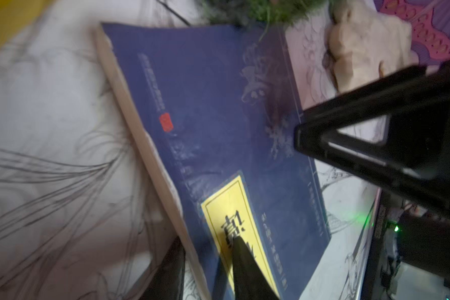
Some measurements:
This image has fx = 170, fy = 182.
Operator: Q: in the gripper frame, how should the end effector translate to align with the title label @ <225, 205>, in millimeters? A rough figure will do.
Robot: 8 mm to the right, 20 mm up.
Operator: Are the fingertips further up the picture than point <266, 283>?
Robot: Yes.
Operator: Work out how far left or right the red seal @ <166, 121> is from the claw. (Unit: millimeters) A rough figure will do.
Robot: 20 mm to the left.
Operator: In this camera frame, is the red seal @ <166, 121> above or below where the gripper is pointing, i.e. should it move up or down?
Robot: Up.
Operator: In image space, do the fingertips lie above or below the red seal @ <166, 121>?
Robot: Below.
